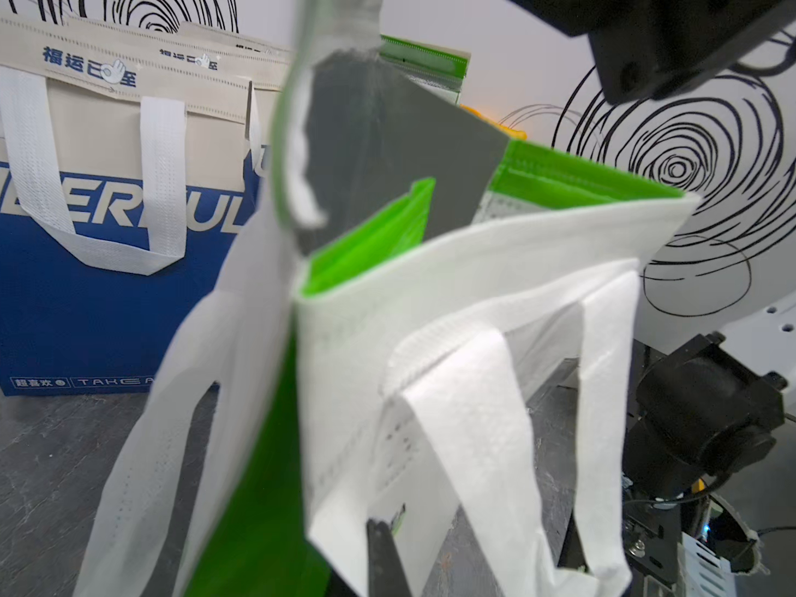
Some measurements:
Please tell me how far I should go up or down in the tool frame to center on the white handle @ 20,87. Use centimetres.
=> Looks like 11 centimetres up.
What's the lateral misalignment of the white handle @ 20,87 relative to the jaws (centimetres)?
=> 21 centimetres to the left to line up with the white handle @ 20,87.
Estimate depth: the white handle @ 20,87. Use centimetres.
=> Depth: 23 centimetres.
